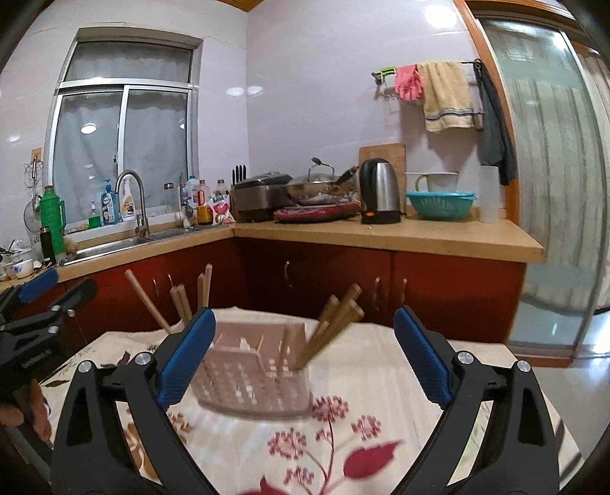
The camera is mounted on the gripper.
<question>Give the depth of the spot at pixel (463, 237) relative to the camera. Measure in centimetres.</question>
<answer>49.4</answer>
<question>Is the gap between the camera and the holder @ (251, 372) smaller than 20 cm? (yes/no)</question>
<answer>No.</answer>
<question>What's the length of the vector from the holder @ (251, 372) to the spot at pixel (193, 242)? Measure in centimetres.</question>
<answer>76.3</answer>
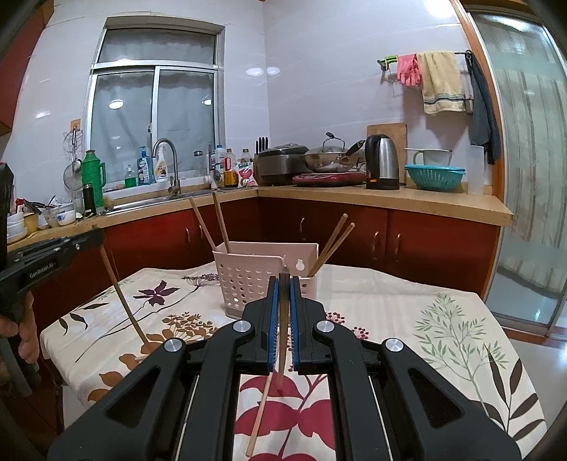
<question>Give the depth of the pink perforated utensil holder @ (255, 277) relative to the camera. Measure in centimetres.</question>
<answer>37.0</answer>
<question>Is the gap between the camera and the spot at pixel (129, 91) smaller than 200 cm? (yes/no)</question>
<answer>Yes.</answer>
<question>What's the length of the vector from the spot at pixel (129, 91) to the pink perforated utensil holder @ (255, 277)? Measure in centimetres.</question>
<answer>179.7</answer>
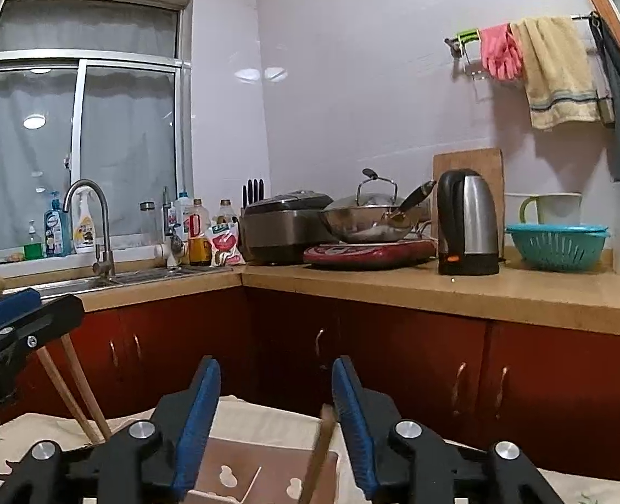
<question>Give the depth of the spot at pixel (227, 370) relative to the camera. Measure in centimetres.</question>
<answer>96.2</answer>
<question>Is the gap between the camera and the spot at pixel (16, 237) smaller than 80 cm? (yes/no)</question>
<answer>No.</answer>
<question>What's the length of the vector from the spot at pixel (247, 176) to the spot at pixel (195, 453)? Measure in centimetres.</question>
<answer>170.2</answer>
